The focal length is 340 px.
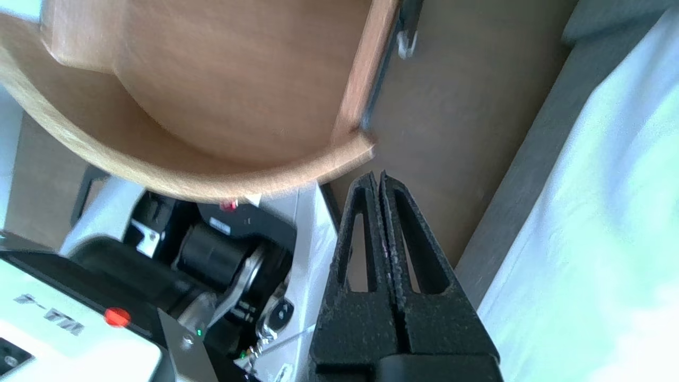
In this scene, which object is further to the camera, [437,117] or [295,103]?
[437,117]

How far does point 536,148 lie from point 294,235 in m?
0.457

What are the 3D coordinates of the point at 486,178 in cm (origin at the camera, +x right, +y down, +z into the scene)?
(35.3, -3.3, 82.8)

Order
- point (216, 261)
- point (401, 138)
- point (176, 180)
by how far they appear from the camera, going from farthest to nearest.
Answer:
1. point (401, 138)
2. point (216, 261)
3. point (176, 180)

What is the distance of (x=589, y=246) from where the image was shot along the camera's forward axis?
354 mm

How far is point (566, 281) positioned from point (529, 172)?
258mm

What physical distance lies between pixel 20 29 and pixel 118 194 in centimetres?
44.1

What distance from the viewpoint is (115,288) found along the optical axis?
1.225ft

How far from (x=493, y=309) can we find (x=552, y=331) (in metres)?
0.134

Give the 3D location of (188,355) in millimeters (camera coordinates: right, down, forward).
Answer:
(-152, 164, 339)

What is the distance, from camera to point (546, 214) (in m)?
0.451

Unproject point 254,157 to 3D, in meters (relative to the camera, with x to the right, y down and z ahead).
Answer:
(-0.090, -0.035, 0.356)

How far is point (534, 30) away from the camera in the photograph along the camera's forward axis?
0.769 metres

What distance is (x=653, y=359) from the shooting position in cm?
25.3

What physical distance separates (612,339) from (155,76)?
0.496 meters

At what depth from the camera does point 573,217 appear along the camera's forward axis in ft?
1.290

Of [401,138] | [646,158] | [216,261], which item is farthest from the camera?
[401,138]

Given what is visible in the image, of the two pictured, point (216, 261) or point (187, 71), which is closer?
point (187, 71)

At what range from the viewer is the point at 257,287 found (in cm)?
74.9

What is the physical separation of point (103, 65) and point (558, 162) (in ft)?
1.813

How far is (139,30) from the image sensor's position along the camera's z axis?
1.133 feet

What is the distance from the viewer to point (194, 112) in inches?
13.99

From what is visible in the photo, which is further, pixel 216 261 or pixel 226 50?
pixel 216 261
